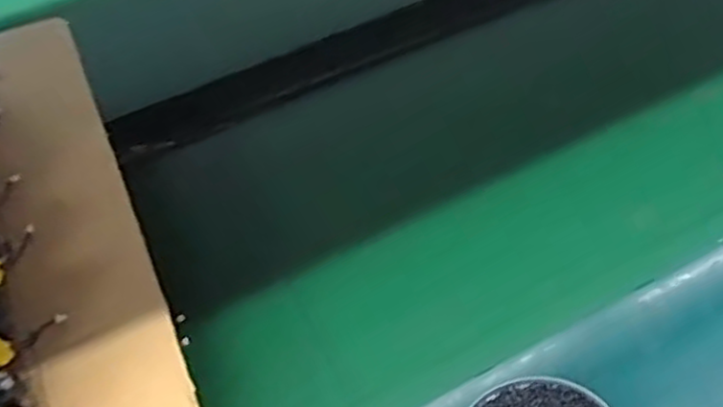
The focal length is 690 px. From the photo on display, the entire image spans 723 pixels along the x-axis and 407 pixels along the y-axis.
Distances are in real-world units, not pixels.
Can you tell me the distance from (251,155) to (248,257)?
0.086m

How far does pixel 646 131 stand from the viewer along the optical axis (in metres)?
0.562

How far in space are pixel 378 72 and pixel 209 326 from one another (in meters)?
0.260

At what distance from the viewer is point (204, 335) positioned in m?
0.503

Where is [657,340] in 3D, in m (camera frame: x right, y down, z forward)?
(0.203, 0.093, 0.438)

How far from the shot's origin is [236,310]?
1.712 ft

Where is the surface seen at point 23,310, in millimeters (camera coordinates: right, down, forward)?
(-198, 69, 468)

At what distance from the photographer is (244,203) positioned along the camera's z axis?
22.27 inches

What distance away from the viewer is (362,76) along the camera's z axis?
623 mm

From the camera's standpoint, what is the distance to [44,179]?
1.706ft

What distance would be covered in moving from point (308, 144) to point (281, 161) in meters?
0.027

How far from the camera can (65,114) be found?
1.796 feet

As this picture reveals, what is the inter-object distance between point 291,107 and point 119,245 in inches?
7.35

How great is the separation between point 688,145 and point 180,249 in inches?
15.83

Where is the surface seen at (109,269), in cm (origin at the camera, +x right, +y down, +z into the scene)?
(-15.2, 4.5, 47.7)

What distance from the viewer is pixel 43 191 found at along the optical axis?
0.515m

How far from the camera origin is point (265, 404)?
0.472m
